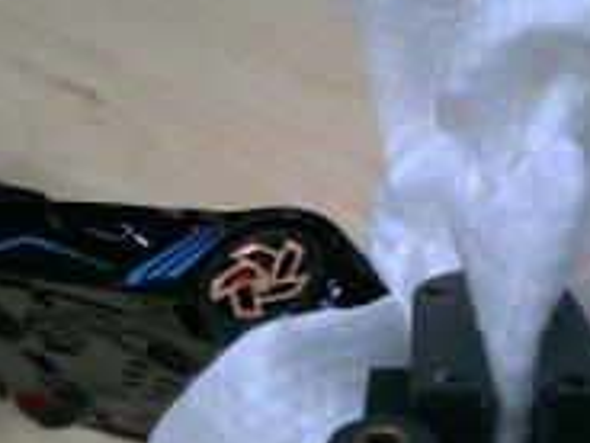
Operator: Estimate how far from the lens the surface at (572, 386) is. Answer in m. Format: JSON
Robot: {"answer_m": 0.071}
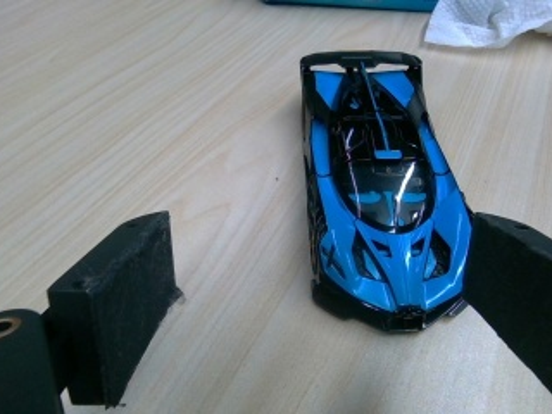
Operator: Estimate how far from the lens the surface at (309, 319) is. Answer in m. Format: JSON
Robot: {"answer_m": 0.148}
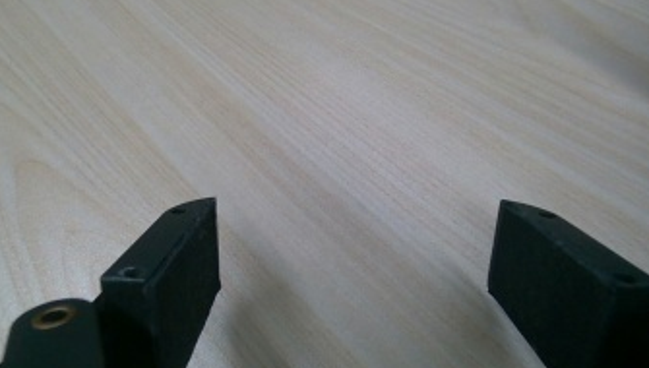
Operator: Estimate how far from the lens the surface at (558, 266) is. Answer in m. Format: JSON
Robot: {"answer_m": 0.072}
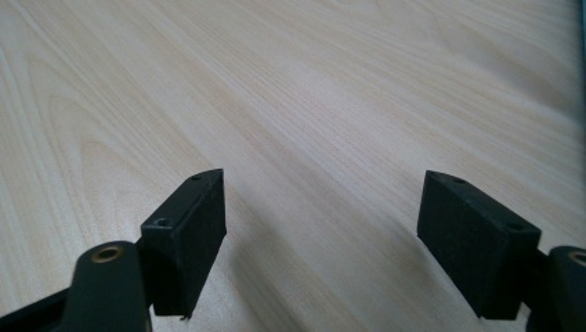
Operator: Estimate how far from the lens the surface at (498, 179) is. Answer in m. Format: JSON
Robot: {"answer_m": 0.117}
